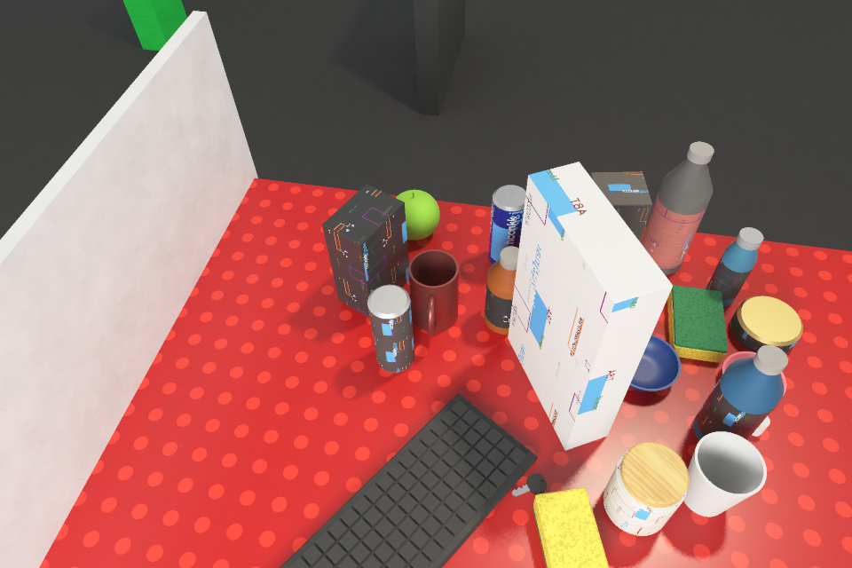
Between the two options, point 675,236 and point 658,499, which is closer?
point 658,499

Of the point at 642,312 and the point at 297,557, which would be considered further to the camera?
the point at 297,557

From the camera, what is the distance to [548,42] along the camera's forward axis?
103.27 inches

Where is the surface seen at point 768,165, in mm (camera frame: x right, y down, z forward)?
(1137, -394, 2113)

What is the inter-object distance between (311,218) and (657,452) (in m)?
0.65

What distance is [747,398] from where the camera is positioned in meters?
0.69

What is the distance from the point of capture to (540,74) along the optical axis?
97.57 inches

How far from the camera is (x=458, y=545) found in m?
0.71

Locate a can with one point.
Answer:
(391, 327)

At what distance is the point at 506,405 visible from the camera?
2.747 ft

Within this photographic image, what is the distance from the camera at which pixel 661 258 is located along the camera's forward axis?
941mm

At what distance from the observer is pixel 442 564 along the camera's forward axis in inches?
27.71

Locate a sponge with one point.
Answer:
(697, 323)

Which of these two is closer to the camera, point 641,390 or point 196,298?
point 641,390

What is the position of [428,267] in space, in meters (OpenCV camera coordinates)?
(0.003, -0.023, 0.898)

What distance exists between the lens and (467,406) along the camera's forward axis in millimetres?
818

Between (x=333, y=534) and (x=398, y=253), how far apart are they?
14.94 inches

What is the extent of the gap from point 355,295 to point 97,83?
2.18 m

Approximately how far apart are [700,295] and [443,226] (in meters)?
0.40
